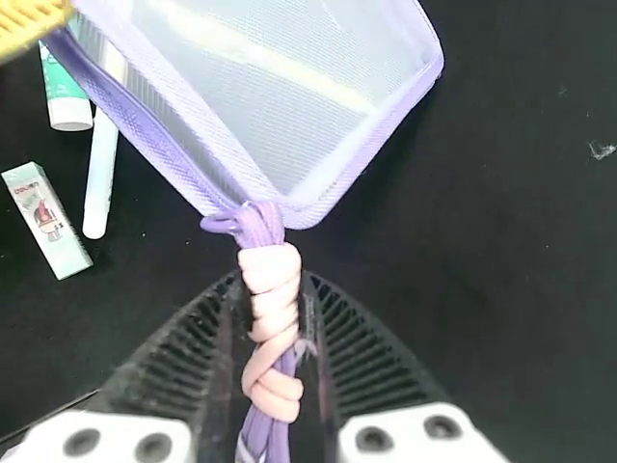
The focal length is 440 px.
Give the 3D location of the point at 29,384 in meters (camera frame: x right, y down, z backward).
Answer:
(-0.144, 0.084, -0.231)

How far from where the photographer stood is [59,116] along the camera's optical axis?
0.744ft

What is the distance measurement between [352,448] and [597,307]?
1.081ft

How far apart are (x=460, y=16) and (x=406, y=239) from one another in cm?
15.5

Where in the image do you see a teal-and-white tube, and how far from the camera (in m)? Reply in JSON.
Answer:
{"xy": [61, 92], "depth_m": 0.226}

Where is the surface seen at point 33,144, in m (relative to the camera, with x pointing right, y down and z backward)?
(-0.144, -0.044, -0.235)

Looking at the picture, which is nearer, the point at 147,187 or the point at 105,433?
the point at 105,433

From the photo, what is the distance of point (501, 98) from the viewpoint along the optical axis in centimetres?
30.7

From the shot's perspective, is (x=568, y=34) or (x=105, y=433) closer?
(x=105, y=433)

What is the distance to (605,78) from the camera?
1.084 ft

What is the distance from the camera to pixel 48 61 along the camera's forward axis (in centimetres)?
22.5

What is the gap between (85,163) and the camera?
24.1cm

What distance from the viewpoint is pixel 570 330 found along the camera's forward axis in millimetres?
321

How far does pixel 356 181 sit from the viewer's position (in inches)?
11.07

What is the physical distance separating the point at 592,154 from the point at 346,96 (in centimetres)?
20.3

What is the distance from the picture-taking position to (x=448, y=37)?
11.63 inches

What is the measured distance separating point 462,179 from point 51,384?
0.28 meters
